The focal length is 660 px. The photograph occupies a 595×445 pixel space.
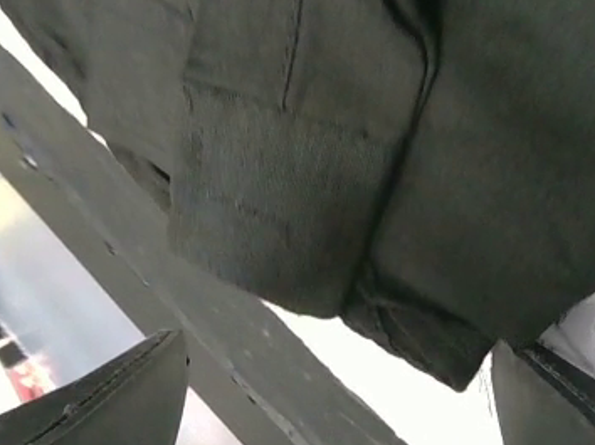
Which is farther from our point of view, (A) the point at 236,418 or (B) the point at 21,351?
(B) the point at 21,351

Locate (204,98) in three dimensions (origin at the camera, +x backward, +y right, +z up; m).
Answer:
(-0.140, -0.019, 0.026)

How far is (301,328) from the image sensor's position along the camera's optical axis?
0.219 meters

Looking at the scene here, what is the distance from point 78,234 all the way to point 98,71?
172 millimetres

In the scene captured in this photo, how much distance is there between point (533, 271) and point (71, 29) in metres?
0.165

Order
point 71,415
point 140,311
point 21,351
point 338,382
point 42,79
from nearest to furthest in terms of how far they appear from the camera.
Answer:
point 71,415 → point 338,382 → point 42,79 → point 140,311 → point 21,351

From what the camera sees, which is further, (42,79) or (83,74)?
(42,79)

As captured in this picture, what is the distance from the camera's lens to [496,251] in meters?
0.127

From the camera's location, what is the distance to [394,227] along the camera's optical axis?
0.471 feet

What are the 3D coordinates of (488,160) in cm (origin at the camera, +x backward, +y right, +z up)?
(-11.9, 3.5, 1.1)

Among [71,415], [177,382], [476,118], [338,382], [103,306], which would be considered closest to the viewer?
[71,415]

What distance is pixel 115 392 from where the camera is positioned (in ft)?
0.347

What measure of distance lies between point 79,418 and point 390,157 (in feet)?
0.245

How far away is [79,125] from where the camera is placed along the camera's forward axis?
11.06 inches

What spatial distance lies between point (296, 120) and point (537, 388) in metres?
0.069

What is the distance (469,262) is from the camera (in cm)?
13.3

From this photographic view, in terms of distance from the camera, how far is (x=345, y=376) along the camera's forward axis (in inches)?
8.34

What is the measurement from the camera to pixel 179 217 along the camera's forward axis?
0.524 feet

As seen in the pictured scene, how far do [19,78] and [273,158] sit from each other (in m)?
0.213

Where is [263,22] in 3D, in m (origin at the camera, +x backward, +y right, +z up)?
(-0.127, -0.006, 0.037)

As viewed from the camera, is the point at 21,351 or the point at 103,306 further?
the point at 21,351

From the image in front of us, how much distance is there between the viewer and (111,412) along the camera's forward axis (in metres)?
0.104

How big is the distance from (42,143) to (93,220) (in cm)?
4.4
